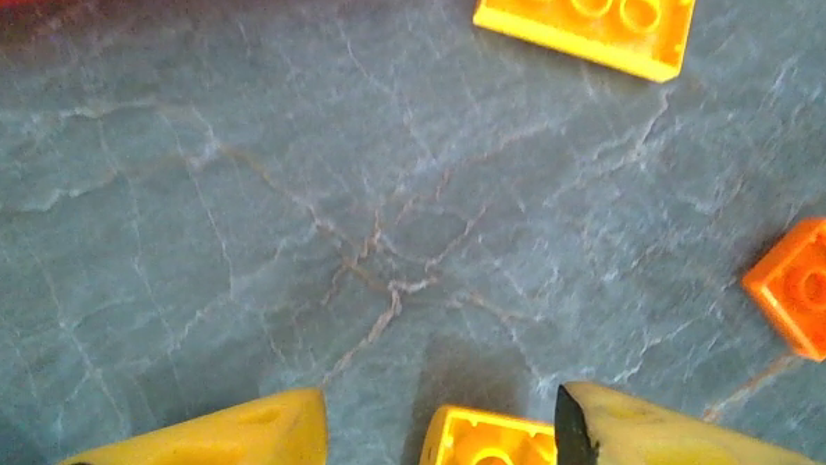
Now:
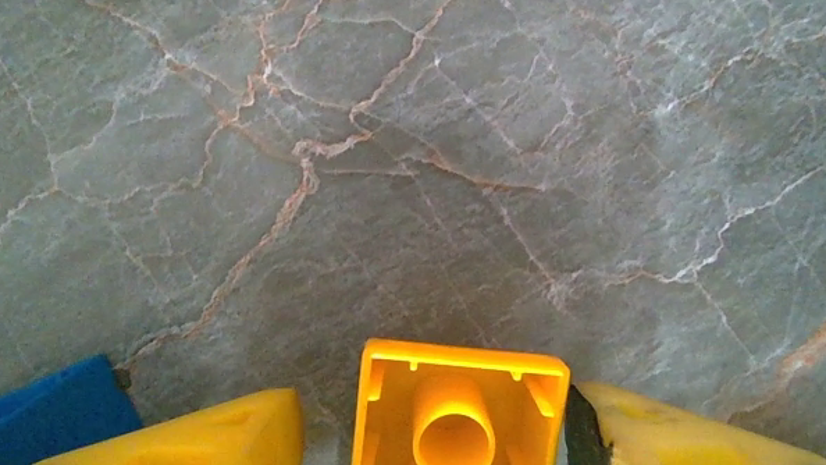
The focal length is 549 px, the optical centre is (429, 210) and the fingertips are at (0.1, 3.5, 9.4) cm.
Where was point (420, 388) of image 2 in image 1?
[473, 439]
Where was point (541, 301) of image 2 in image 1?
[533, 391]
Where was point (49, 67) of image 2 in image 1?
[240, 222]
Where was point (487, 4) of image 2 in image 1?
[511, 208]
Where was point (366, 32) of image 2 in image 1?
[439, 218]
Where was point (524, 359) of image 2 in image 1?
[535, 424]
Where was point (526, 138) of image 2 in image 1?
[529, 288]
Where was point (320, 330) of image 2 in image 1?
[392, 404]
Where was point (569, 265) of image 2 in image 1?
[551, 368]
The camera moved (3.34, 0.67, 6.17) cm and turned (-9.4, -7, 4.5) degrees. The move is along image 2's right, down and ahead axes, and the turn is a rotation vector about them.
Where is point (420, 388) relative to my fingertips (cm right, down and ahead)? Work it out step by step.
Match in image 1: (473, 439)
Lens distortion: small
Without the rotation = (473, 439) rotated by (9.4, 7, -4.5) degrees = (551, 336)
Shift in x = 551 − 420 = 131 px
Pixels from centre = 551 − 429 = 122 px
Depth = (focal length × move right − pixels from centre × move ahead) / shift = (549 × 3.34 − 122 × 6.17) / 131 = (1833.66 − 752.74) / 131 = 1080.92 / 131 = 8.3 cm
Right of the camera = (x − centre x) × depth / focal length = (420 − 429) × 8.3 / 549 = -0.1 cm
Down from the camera = (y − centre y) × depth / focal length = (388 − 210) × 8.3 / 549 = 2.7 cm
From the fingertips = (right, down, depth) − fingertips = (-0.1, 2.7, 8.3) − (0.1, 3.5, 9.4) = (-0.2, -0.8, -1.1) cm
Would closing now pinch that exact spot? maybe
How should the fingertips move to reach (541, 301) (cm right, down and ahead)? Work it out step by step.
Match in image 1: (533, 391)
Lens distortion: small
Without the rotation = (533, 391) rotated by (9.4, 7, -4.5) degrees = (610, 288)
Shift in x = 610 − 541 = 69 px
Pixels from centre = 610 − 429 = 181 px
Depth = (focal length × move right − pixels from centre × move ahead) / shift = (549 × 3.34 − 181 × 6.17) / 69 = (1833.66 − 1116.77) / 69 = 716.89 / 69 = 10.4 cm
Right of the camera = (x − centre x) × depth / focal length = (541 − 429) × 10.4 / 549 = 2.1 cm
Down from the camera = (y − centre y) × depth / focal length = (301 − 210) × 10.4 / 549 = 1.7 cm
From the fingertips = (right, down, depth) − fingertips = (2.1, 1.7, 10.4) − (0.1, 3.5, 9.4) = (2.0, -1.8, 1.0) cm
Would closing now pinch that exact spot? no
